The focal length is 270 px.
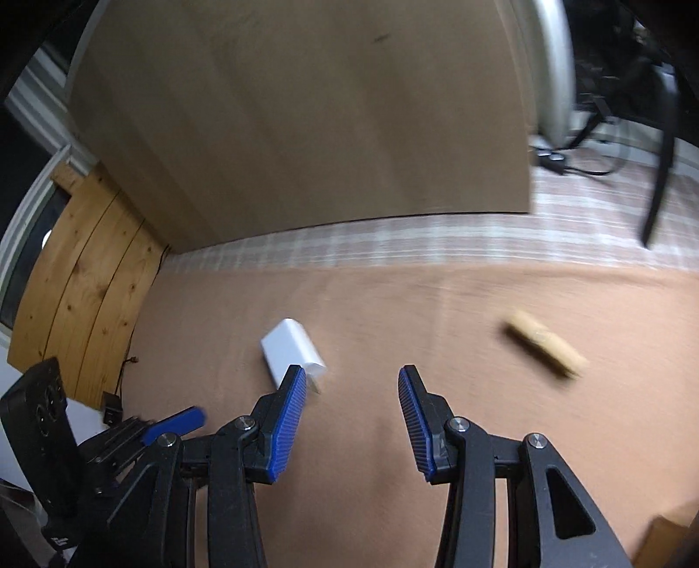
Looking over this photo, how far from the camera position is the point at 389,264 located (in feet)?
0.634

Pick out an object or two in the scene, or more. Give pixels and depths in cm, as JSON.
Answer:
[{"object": "tan oblong block", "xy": [544, 343], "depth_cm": 12.1}]

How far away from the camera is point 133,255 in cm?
41.7

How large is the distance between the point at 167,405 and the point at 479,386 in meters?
0.316

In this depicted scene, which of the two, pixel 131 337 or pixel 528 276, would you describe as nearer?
pixel 528 276

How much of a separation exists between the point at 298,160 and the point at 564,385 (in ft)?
0.856

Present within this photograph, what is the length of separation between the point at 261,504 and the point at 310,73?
0.318m

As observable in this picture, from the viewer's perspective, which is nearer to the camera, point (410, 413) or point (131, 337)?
point (410, 413)

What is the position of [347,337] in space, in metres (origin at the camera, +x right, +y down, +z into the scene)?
(-0.002, 0.023, 0.182)

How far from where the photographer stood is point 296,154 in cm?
21.0

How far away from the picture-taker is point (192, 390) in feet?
0.767

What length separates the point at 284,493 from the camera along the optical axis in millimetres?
148

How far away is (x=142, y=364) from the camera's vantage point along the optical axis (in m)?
0.315

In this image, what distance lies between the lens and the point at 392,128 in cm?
16.7

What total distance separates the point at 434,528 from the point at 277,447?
110mm

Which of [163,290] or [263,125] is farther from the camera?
[163,290]

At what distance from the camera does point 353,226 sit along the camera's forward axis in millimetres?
230

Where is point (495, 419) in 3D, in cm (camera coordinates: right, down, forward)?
(7.6, 6.2, 11.9)
